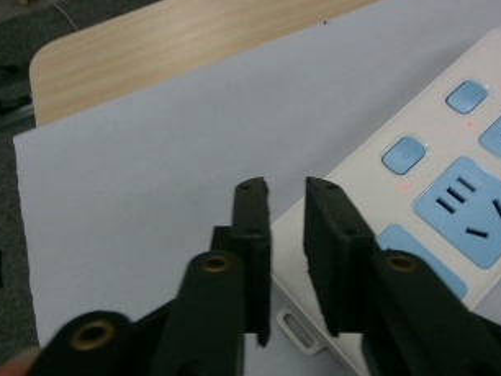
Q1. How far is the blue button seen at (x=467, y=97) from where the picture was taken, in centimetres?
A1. 15.4 cm

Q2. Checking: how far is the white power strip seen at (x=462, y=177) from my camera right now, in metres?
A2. 0.140 m

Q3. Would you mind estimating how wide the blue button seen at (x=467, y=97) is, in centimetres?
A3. 1.1 cm

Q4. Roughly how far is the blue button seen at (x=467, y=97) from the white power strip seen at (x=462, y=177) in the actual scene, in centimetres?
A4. 4.0 cm

